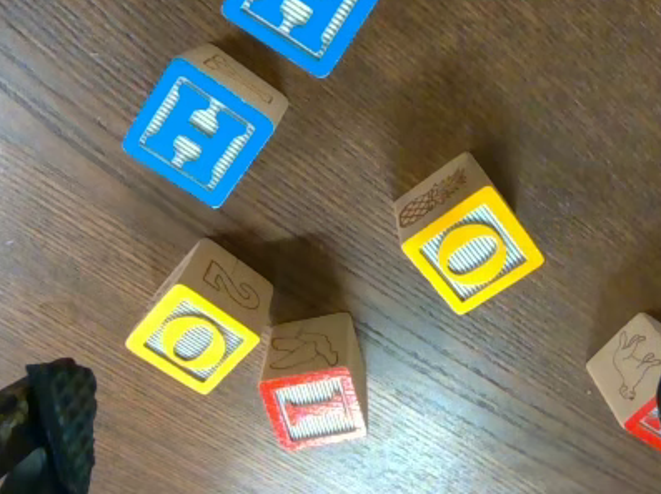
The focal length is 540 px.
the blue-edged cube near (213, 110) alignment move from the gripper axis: 3.6cm left / 3.2cm up
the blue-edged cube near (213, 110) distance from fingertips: 7.7cm
